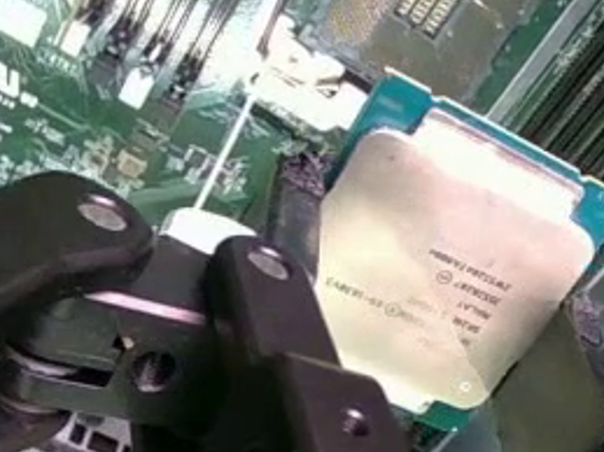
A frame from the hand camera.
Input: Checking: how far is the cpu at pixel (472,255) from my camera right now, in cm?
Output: 14.5 centimeters
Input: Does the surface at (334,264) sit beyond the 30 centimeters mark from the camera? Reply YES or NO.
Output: NO
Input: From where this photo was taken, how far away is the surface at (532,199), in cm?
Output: 14.3 centimeters
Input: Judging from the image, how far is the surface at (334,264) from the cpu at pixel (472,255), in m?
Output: 0.022 meters
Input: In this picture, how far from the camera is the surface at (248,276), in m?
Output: 0.109 meters
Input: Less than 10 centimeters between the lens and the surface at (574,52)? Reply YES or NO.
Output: NO
